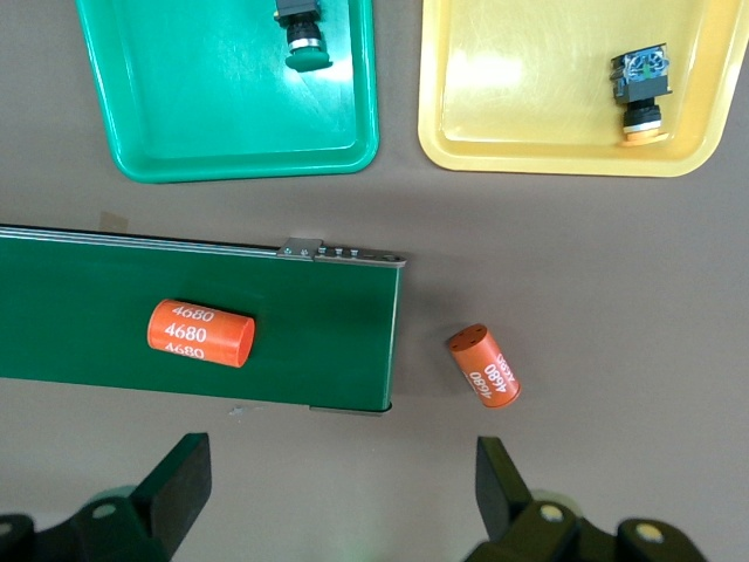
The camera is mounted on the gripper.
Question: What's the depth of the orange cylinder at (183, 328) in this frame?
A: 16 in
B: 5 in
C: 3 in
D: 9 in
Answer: A

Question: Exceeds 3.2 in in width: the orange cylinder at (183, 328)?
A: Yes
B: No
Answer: B

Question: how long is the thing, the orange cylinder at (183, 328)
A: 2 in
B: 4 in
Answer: B

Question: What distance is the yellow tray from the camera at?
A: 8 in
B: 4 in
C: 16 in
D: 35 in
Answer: C

